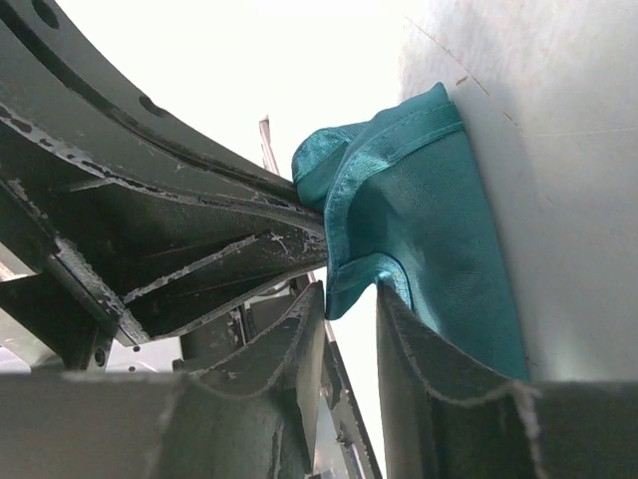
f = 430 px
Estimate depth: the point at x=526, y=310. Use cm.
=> 11.5 cm
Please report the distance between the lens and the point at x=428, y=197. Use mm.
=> 125 mm
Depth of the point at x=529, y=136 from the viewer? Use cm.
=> 10.0 cm
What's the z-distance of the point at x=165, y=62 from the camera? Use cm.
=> 54.3 cm
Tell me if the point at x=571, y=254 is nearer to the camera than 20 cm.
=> yep
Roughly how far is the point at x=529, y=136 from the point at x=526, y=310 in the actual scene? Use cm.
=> 4.8 cm
